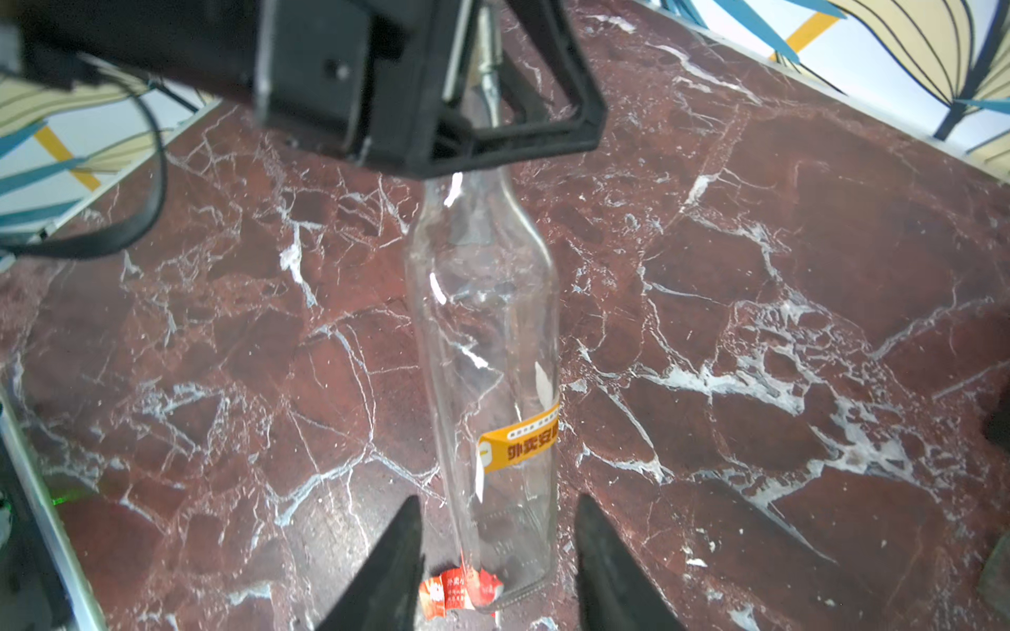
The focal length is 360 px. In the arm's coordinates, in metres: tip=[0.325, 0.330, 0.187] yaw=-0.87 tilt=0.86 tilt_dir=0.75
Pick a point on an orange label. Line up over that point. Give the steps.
Orange label: pixel (513, 443)
Spot straight below the gripper: (509, 487)
Offset right in the image ≈ 0.003 m
Offset up in the image ≈ 0.019 m
Image right, in the arm's axes = (cos(yaw), sin(yaw)) = (cos(-0.87), sin(-0.87)) = (0.645, -0.764)
Image up, in the arm's axes = (-sin(yaw), cos(yaw)) = (0.764, 0.645)
Move = offset right * image right + offset up * image up = 0.003 * (0.645, -0.764) + 0.019 * (0.764, 0.645) = (0.016, 0.010) m
New position = tip + move = (0.325, 0.330) + (0.016, 0.010) = (0.341, 0.340) m
Length of the move = sqrt(0.016^2 + 0.010^2) = 0.019 m
Lined up to begin with (within 0.02 m)? 0.019 < 0.02, so yes
